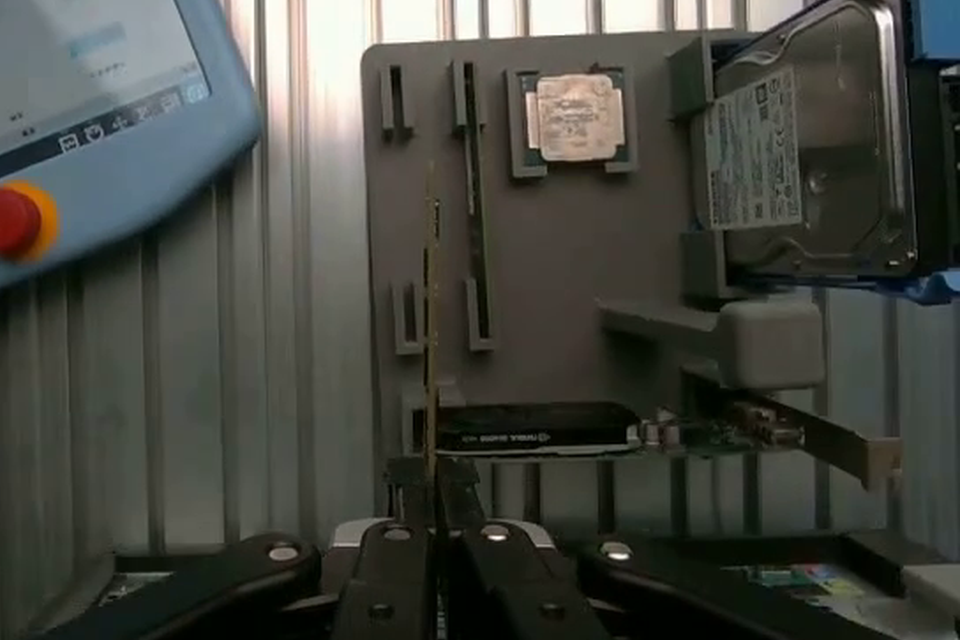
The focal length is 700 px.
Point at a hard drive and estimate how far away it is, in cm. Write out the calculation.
Pixel: (825, 136)
Edge pixels: (819, 3), (829, 279)
Size in the image = √((829 - 819)² + (279 - 3)²) = 276 px
Physical size ≈ 10.3 cm
Depth = focal length · physical size / size in the image = 700 · 10.3 / 276 = 26.1 cm
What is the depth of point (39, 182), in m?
0.32
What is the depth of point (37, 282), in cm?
36.0
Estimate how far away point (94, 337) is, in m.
0.36
